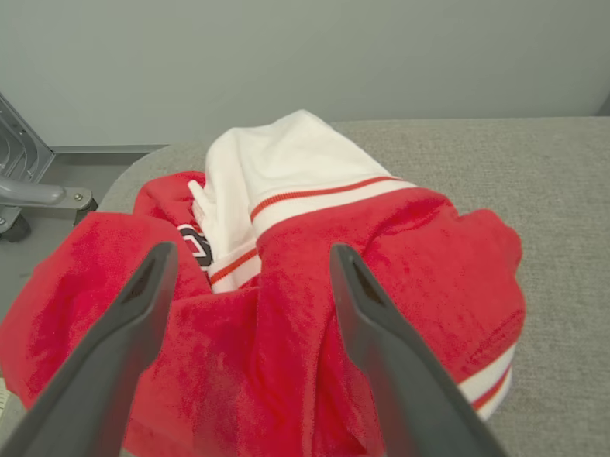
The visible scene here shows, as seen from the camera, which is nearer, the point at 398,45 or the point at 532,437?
the point at 532,437

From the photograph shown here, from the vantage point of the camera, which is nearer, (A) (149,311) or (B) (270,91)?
(A) (149,311)

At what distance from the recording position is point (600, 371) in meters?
0.16

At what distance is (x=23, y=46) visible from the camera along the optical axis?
51.9 cm

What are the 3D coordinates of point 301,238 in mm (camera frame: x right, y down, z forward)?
(-1, 3, 133)

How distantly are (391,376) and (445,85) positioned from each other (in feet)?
1.75

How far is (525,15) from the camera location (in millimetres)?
450

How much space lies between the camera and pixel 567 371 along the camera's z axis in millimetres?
161

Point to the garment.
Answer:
[427,277]

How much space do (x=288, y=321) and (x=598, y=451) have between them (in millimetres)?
123

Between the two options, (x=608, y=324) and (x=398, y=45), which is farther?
(x=398, y=45)

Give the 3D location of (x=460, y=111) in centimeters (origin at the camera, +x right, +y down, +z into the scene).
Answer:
(21.4, -16.3, 56.6)

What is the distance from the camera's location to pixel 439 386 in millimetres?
68

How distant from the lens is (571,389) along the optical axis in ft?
0.52

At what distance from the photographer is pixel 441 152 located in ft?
0.77

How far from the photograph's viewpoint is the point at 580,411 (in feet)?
0.50

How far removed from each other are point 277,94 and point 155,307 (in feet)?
1.74

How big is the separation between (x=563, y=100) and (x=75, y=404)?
0.64 meters
